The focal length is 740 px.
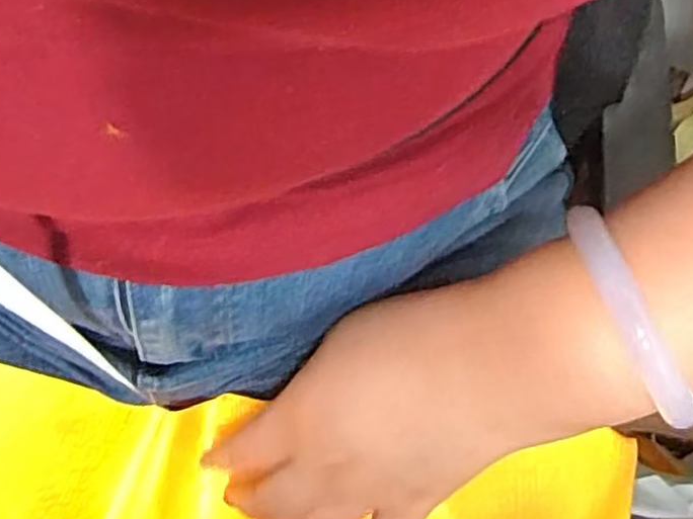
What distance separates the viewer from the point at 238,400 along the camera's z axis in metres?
0.375

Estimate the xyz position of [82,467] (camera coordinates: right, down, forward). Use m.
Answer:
(-0.136, 0.107, 0.368)

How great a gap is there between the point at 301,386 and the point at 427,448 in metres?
0.058

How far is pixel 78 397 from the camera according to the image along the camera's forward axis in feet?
1.186

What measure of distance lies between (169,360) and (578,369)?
175 mm

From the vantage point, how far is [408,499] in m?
0.312

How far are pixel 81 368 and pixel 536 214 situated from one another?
9.96 inches

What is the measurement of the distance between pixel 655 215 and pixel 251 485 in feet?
0.676

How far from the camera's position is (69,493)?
36.6 cm

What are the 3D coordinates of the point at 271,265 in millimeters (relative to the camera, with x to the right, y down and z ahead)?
(-31, 3, 292)

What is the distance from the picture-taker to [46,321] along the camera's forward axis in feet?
0.877

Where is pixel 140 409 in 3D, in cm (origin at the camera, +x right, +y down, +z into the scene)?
(-10.9, 7.9, 38.0)

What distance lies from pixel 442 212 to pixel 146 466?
0.667 feet

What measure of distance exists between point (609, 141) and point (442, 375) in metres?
0.233

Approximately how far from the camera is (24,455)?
1.143 ft

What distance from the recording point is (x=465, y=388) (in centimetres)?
27.4

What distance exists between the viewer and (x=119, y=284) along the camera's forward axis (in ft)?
0.934

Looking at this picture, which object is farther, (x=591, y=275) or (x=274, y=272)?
(x=274, y=272)

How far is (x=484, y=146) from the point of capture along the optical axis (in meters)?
0.313

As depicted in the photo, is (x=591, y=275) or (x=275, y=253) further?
(x=275, y=253)
